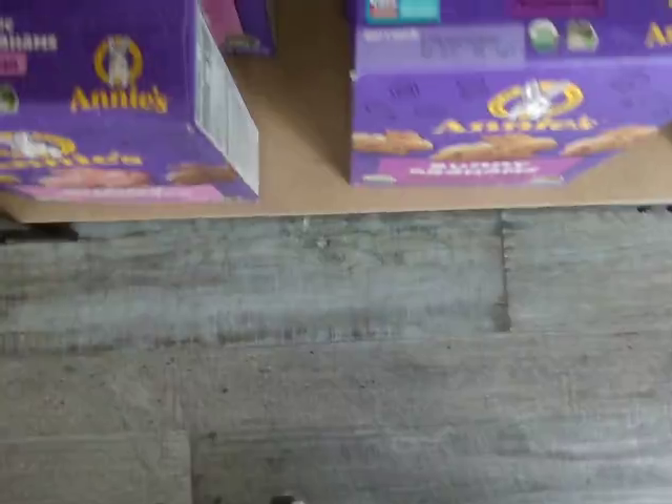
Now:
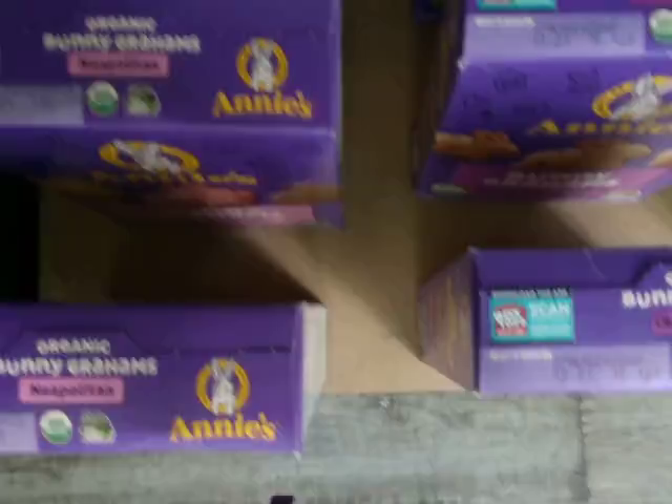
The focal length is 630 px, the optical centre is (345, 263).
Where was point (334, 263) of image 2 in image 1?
[266, 90]
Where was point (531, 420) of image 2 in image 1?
[458, 257]
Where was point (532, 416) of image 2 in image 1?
[459, 254]
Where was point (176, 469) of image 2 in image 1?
[122, 307]
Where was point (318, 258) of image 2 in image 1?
[251, 86]
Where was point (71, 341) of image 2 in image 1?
out of view
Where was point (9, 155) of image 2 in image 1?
out of view
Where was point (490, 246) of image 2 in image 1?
hidden
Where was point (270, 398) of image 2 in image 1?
[166, 78]
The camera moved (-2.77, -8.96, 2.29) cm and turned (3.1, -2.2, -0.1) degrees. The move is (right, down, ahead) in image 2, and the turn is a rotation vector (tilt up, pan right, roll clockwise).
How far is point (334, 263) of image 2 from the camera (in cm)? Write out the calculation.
Match in image 1: (266, 90)
Lens distortion: small
With the camera's turn undone = (266, 90) rotated by (-3.1, 2.2, 0.1) degrees = (292, 127)
Disparity in y = 127 - 263 = -136 px
Pixels from centre = 127 - 263 = -136 px
Depth = (focal length · move down - pixels from centre · move ahead) / disparity = (630 · (-8.96) - (-136) · 2.29) / (-136) = (-5644.8 - (-311.44)) / (-136) = -5333.36 / (-136) = 39.2 cm
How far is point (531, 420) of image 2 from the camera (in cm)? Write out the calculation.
Match in image 1: (458, 257)
Lens distortion: small
With the camera's turn undone = (458, 257) rotated by (-3.1, 2.2, 0.1) degrees = (483, 291)
Disparity in y = 291 - 420 = -129 px
Pixels from centre = 291 - 263 = 28 px
Depth = (focal length · move down - pixels from centre · move ahead) / disparity = (630 · (-8.96) - 28 · 2.29) / (-129) = (-5644.8 - 64.12) / (-129) = -5708.92 / (-129) = 44.3 cm
